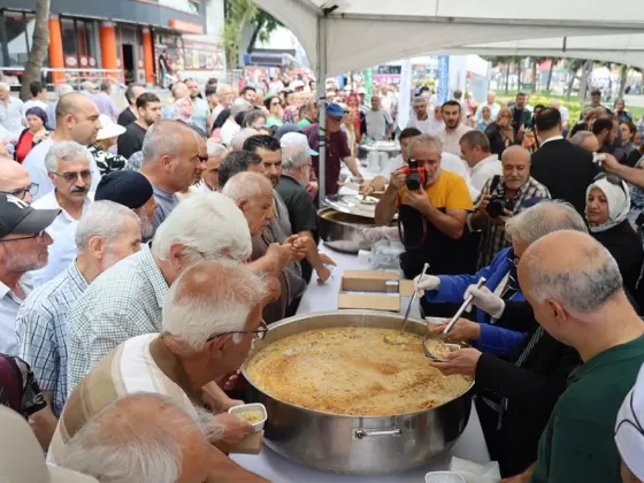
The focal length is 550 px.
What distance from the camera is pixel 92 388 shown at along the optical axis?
45.4 inches

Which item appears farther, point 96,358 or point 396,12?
point 396,12

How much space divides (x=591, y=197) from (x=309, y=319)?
58.4 inches

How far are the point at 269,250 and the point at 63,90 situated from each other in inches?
426

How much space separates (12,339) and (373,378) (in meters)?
1.21

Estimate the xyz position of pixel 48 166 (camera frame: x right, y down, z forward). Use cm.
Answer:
(-131, -36, 276)

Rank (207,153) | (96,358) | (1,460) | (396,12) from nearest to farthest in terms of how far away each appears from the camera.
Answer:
(1,460) → (96,358) → (207,153) → (396,12)

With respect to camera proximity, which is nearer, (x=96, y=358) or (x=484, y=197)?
(x=96, y=358)

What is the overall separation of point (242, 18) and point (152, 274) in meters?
33.0

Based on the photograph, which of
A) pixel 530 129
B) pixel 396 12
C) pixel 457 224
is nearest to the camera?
pixel 457 224

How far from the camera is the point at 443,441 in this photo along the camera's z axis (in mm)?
1486

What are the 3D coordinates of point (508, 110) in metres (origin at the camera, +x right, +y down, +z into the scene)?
(2.28, -1.59, 6.51)

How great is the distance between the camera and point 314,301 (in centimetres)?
280

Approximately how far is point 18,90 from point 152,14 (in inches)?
375

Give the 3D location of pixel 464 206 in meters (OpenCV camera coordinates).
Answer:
(0.77, -0.19, 2.90)

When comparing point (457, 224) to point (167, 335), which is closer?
point (167, 335)

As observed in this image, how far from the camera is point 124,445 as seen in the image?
31.1 inches

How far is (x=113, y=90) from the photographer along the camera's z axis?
1356cm

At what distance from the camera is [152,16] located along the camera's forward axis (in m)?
22.1

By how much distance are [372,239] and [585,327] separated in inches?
89.4

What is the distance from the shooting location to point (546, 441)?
1.22 metres

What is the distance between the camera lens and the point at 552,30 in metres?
4.04

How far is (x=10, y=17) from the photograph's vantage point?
54.9 feet
